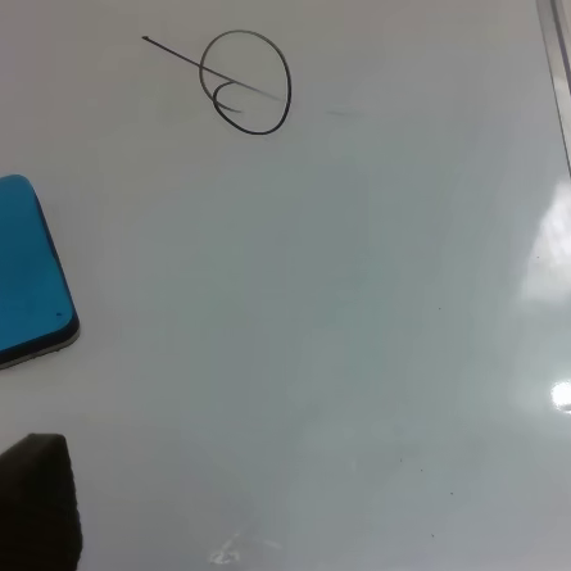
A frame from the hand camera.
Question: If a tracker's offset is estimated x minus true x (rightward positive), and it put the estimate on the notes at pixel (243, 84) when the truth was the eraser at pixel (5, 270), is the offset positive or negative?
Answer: positive

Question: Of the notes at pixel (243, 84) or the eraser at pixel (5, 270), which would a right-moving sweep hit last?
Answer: the notes

